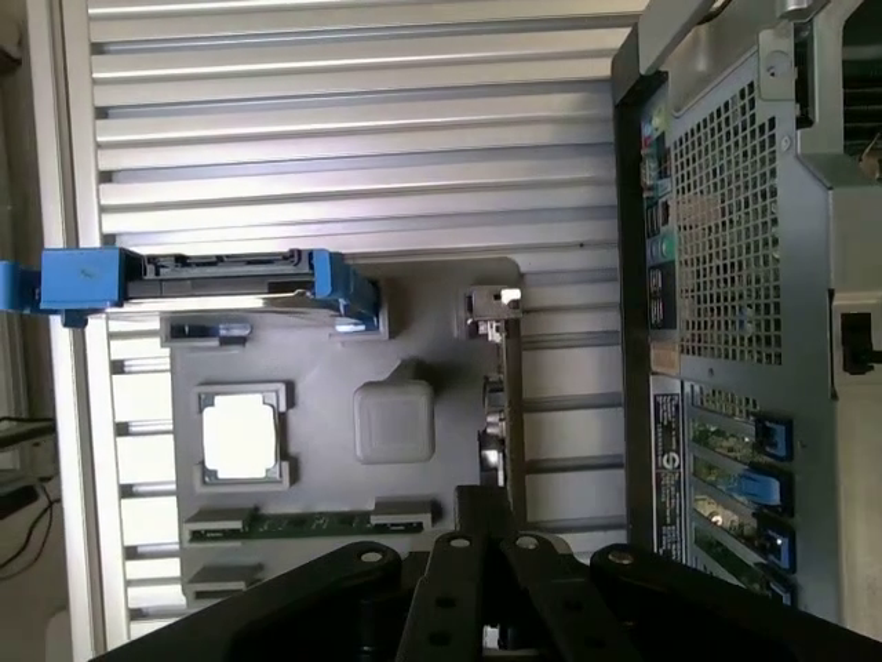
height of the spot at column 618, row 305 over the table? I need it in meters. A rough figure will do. 0.00 m
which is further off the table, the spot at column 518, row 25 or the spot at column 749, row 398 The spot at column 749, row 398
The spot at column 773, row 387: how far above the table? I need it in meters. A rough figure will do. 0.14 m
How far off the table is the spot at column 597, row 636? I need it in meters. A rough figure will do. 0.27 m
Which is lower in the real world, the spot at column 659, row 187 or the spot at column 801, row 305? The spot at column 659, row 187
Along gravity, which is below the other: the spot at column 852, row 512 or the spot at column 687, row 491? The spot at column 687, row 491
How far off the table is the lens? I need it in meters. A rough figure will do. 0.34 m
